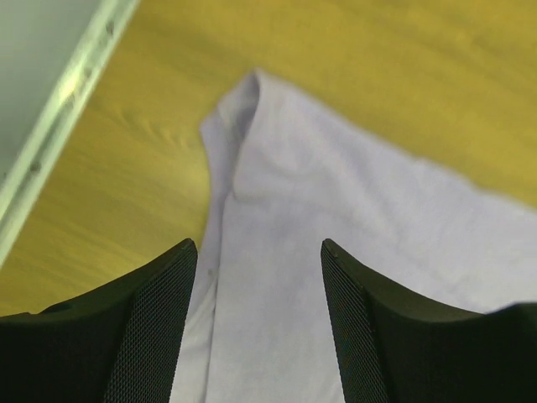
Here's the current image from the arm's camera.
Operator: Check whether the end effector's approach axis comes within 3 cm of the cloth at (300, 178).
a) Yes
b) No
Robot: b
Operator: how far forward must the claw go to be level with the cloth
a) 4.5 cm
b) 2.2 cm
c) 9.3 cm
d) 19.1 cm
Robot: c
